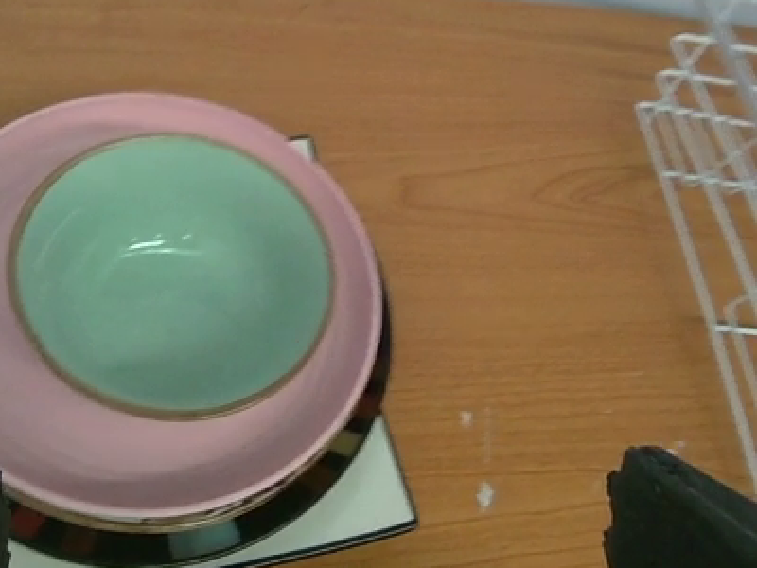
bowl pixel - (x=167, y=271)
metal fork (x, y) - Not in this picture
